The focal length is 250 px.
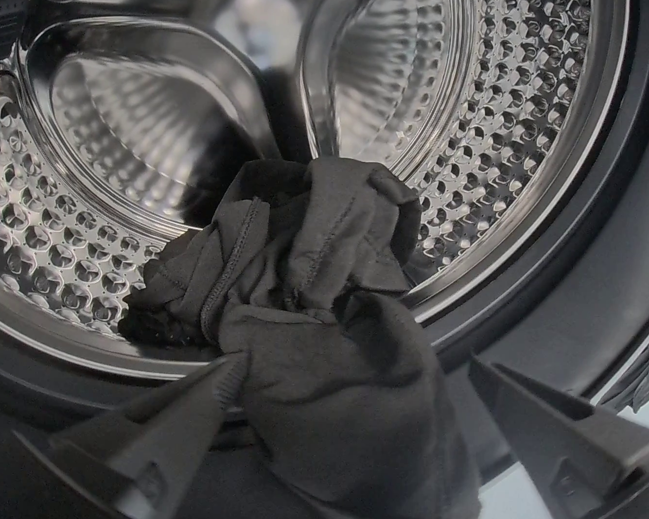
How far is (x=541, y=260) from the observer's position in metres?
0.10

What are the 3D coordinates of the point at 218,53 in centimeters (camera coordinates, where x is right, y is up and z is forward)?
(-9.8, 17.5, 17.1)

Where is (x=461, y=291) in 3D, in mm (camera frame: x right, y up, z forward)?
(72, -18, 122)

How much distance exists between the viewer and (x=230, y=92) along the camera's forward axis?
203 millimetres

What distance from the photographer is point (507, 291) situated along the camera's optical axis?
0.11 m

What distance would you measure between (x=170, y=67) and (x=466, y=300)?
0.29m

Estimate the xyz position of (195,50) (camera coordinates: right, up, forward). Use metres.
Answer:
(-0.118, 0.176, 0.164)

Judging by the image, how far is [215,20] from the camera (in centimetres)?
14.7

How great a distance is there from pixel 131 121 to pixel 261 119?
13.2 cm

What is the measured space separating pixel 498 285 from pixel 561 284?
3.2 cm

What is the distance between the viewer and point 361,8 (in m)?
0.17

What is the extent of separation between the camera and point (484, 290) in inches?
4.52

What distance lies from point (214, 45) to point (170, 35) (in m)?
0.04

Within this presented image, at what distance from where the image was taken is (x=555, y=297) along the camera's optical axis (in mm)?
91

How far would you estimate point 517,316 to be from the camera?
0.10 m

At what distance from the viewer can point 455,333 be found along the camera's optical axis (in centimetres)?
10.8

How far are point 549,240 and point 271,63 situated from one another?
25.1 cm
